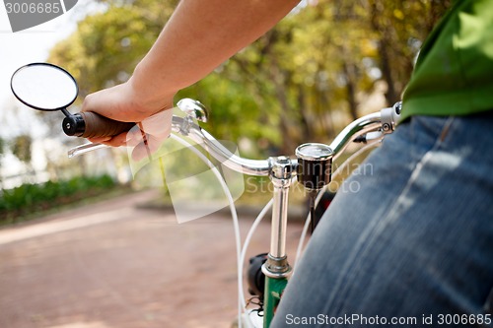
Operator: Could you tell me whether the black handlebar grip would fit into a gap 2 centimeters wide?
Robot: No
